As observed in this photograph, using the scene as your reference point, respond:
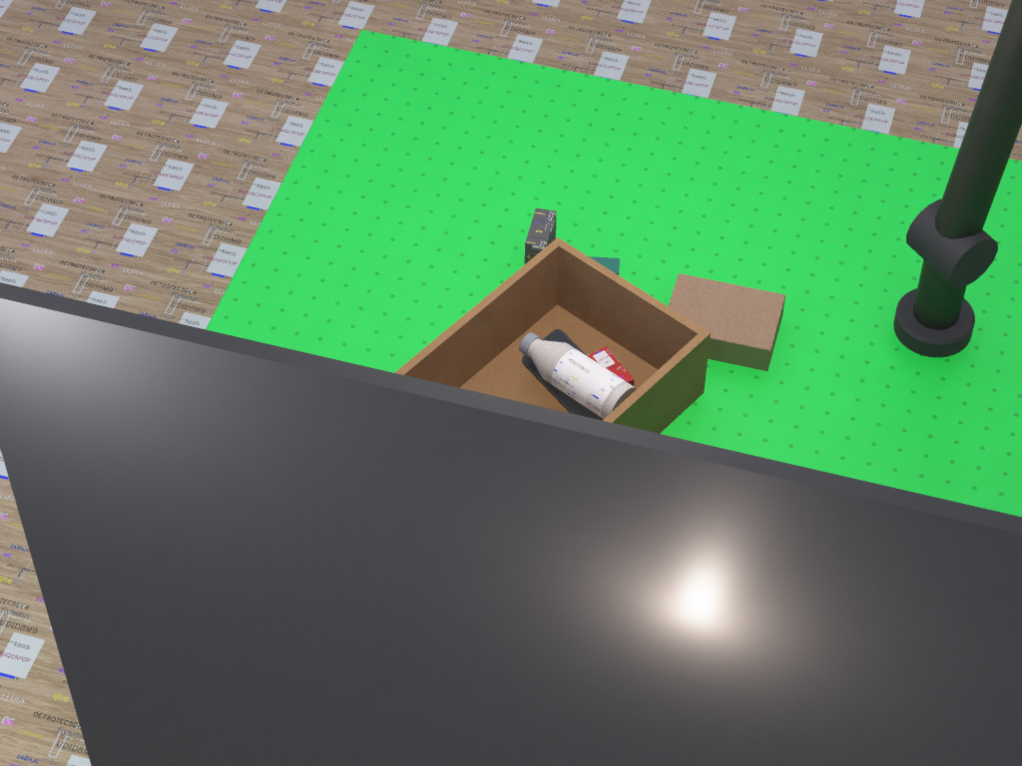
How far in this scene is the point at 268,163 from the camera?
412.0 cm

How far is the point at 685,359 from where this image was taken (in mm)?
2791

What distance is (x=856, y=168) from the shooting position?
3179 mm

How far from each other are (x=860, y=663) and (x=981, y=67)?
2315 mm

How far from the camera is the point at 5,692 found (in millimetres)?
3362

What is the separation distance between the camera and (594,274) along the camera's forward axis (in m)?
2.894

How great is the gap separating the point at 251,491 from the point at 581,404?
62.9cm

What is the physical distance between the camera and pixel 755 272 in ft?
9.986

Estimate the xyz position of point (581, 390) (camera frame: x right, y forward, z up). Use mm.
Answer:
(90, 2792, -10)

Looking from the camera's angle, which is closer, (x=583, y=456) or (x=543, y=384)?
(x=583, y=456)

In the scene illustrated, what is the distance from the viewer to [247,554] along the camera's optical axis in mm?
2435

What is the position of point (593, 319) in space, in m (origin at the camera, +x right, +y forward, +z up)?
(0.112, 2.960, 0.086)

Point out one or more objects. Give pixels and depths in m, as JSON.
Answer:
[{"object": "box", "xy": [732, 318], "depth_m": 2.929}]

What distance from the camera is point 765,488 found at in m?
2.079

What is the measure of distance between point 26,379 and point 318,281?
78.0 cm

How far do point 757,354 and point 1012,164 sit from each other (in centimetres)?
56.8

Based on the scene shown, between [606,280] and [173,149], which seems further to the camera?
[173,149]

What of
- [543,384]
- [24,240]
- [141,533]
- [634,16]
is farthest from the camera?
[634,16]
